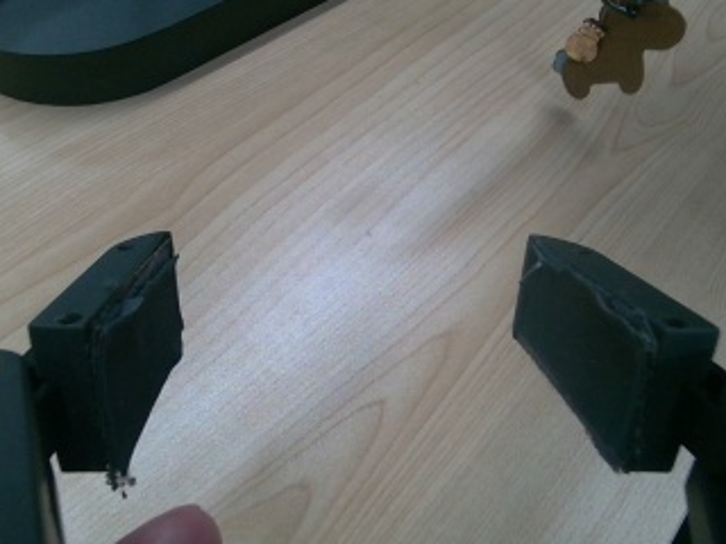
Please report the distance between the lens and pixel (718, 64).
The z-distance from the camera to pixel (718, 64) is 30.6 centimetres.
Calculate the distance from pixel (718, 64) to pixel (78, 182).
Going straight from pixel (718, 64) to pixel (78, 182) covers 35.6 centimetres.
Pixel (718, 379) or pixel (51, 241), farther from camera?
Comparing how far pixel (718, 379) and pixel (51, 241) are from the camera, the farther is pixel (51, 241).
